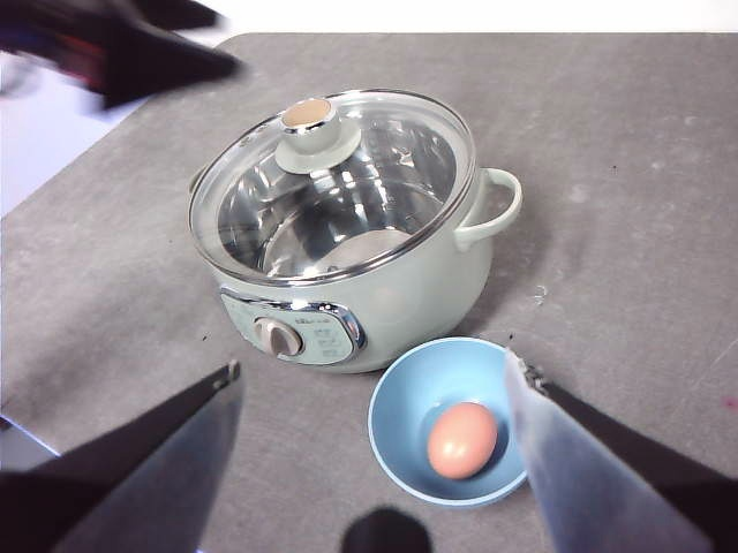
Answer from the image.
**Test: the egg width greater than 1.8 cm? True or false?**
true

